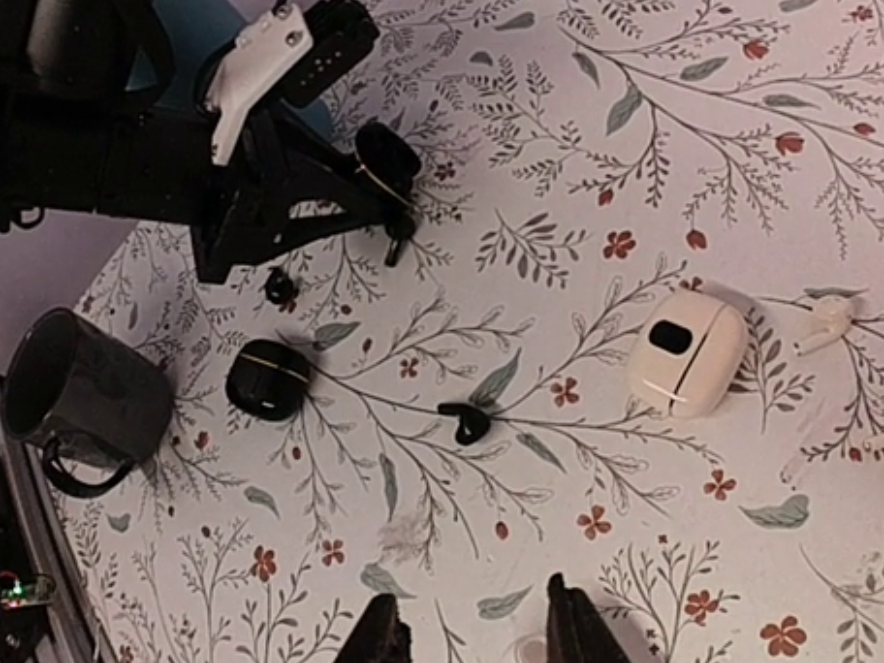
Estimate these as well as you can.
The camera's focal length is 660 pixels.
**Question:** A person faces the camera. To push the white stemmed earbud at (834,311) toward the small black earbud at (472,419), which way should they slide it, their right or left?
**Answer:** right

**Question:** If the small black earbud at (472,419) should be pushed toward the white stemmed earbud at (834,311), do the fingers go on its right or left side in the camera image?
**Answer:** left

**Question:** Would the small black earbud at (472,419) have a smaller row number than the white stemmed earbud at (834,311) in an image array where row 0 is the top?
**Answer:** no

